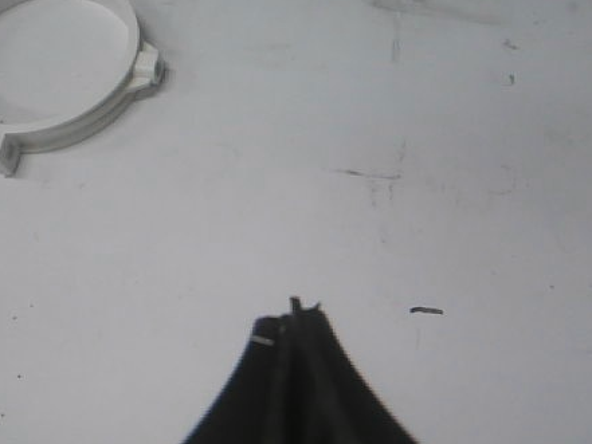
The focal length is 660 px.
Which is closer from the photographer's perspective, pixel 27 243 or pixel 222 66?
pixel 27 243

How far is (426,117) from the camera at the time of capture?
37.3cm

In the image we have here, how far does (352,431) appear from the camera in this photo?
7.8 centimetres

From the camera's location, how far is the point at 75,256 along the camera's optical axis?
341 mm

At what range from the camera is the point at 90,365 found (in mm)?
317

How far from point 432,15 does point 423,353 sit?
0.687 ft

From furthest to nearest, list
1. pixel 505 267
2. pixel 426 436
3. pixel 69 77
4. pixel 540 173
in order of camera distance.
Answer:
pixel 69 77, pixel 540 173, pixel 505 267, pixel 426 436

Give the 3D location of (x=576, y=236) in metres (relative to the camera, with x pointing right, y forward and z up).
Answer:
(0.142, 0.341, -0.007)

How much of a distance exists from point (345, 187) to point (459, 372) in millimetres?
109

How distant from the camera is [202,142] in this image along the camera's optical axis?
36.9cm

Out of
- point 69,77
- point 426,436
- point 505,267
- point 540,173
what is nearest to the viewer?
point 426,436

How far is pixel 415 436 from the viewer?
303 millimetres

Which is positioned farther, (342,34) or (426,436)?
(342,34)

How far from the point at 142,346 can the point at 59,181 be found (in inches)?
4.19

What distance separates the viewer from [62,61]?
39.5 centimetres

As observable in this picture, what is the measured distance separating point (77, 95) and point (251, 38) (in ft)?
0.360

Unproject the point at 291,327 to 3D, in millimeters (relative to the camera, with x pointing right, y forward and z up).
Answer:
(-1, 109, -17)

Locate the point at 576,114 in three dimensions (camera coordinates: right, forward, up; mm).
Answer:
(157, 372, 60)

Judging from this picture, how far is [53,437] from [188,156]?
0.510 ft

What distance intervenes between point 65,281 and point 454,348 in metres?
0.194

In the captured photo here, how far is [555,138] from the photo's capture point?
0.366 m

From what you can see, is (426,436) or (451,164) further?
(451,164)

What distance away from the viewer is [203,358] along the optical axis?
31.8 centimetres
